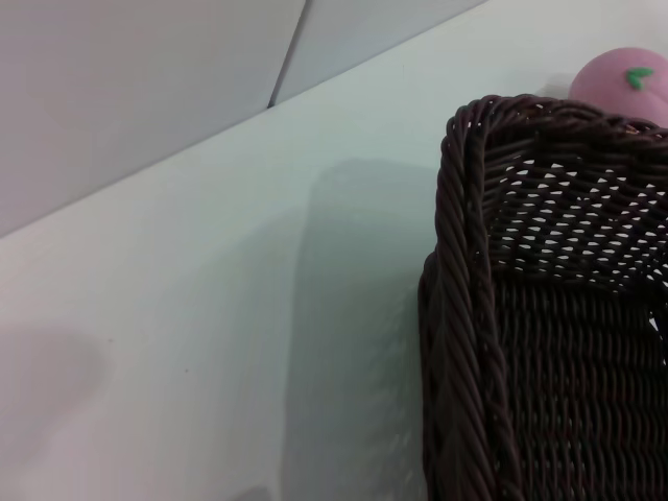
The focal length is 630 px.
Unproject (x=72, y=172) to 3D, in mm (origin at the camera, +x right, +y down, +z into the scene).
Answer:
(-102, -32, 258)

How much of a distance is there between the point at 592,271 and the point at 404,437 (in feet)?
0.448

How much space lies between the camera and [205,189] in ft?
0.993

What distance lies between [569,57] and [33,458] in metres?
0.424

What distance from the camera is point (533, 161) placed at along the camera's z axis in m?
0.268

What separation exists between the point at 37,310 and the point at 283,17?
0.523ft

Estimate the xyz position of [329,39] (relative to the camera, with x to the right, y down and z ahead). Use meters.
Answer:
(0.001, -0.110, 0.327)

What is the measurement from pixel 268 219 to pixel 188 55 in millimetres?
86

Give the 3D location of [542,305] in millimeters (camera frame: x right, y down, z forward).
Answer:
(108, 26, 320)

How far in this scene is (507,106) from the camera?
249mm

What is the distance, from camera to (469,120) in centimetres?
24.2

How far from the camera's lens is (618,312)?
0.333m

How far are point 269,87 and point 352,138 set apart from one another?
56 mm

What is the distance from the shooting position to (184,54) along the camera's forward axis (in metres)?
0.250

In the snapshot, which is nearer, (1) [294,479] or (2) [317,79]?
(1) [294,479]

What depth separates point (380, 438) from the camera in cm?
26.9

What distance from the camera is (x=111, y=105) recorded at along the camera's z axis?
0.242 m

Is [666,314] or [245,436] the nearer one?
[245,436]

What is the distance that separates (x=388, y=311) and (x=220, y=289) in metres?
0.080

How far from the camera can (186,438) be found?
0.243m
